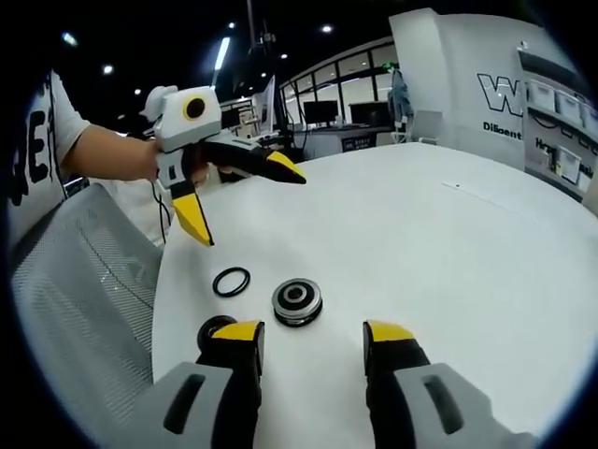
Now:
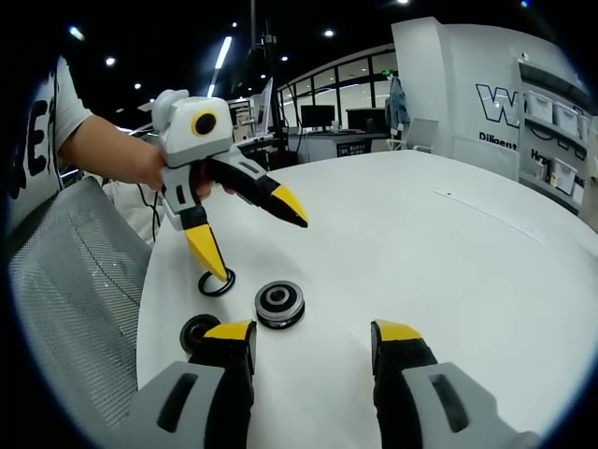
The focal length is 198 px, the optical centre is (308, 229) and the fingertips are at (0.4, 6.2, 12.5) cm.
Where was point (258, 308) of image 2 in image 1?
[275, 306]
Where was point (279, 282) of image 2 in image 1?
[296, 280]
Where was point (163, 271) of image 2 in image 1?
[177, 272]
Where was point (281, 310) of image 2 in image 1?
[299, 307]
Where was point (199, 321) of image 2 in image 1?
[216, 322]
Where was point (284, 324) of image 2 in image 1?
[302, 322]
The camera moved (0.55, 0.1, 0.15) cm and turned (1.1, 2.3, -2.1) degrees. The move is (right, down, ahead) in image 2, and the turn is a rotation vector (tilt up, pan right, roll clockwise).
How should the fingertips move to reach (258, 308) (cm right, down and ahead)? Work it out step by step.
Match in image 1: (275, 306)
Lens distortion: small
Without the rotation = (275, 306) rotated by (-1.1, -2.3, 2.1) degrees = (264, 310)
Shift in x = 264 − 258 = 6 px, too small to triangulate
Estimated depth ≈ 15.1 cm
Right of the camera ≈ -4.2 cm
Down from the camera ≈ 6.5 cm
From the fingertips = (right, down, depth) − fingertips = (-4.2, 6.5, 15.1) − (0.4, 6.2, 12.5) = (-4.6, 0.3, 2.6) cm
Is that point where the fingertips would close? no
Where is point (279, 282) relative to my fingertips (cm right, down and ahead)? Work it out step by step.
Match in image 1: (296, 280)
Lens distortion: small
Without the rotation = (296, 280) rotated by (-1.1, -2.3, 2.1) degrees = (286, 284)
Shift in x = 286 − 279 = 7 px, too small to triangulate
Estimated depth ≈ 17.3 cm
Right of the camera ≈ -2.6 cm
Down from the camera ≈ 4.8 cm
From the fingertips = (right, down, depth) − fingertips = (-2.6, 4.8, 17.3) − (0.4, 6.2, 12.5) = (-3.0, -1.4, 4.8) cm
Is that point where the fingertips would close? no
